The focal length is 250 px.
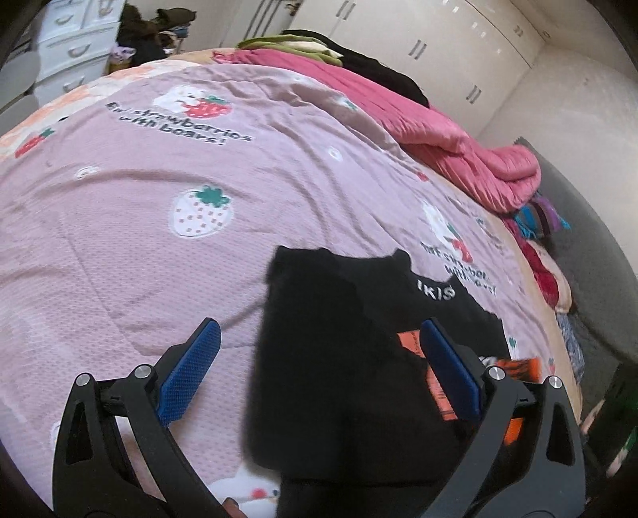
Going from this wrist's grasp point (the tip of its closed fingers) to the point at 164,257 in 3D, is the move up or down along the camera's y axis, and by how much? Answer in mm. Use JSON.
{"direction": "up", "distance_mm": 32}

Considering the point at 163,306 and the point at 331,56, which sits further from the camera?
the point at 331,56

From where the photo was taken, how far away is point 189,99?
337 mm

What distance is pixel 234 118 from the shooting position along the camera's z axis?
35.8 cm

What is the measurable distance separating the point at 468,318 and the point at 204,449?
14.68 inches

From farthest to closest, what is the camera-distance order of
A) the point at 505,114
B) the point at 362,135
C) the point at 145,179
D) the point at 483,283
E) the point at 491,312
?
the point at 505,114
the point at 362,135
the point at 483,283
the point at 491,312
the point at 145,179

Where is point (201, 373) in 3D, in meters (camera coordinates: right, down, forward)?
(-0.050, 0.051, 0.088)

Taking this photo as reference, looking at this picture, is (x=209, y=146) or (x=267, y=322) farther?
(x=209, y=146)

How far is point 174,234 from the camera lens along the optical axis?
0.626 ft

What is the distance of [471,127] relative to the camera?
218.4 centimetres

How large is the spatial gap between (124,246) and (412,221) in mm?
438

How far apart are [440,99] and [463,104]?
29.1cm

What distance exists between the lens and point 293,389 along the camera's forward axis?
0.154 m

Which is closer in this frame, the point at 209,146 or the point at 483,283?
the point at 209,146

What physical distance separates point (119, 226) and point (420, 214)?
19.58 inches

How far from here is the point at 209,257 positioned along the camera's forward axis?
0.642 ft

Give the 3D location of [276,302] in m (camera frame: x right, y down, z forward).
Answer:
(-0.034, 0.039, 0.194)

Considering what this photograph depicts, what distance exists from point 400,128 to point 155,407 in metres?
0.820

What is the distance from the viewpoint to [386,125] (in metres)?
0.647

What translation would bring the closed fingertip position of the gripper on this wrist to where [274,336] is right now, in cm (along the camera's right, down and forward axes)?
(-3.3, 2.8, 4.6)

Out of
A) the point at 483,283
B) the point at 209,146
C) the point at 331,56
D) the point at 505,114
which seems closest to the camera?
the point at 209,146

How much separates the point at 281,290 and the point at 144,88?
0.487m

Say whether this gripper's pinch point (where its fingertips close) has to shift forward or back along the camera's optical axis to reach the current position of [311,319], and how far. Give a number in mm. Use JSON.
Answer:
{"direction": "forward", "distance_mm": 63}

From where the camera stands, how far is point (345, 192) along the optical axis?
362 mm

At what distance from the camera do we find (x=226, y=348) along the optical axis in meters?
0.158

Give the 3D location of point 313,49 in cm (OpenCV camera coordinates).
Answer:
(-2.4, -86.6, 77.2)

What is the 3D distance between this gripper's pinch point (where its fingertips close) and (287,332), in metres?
0.061
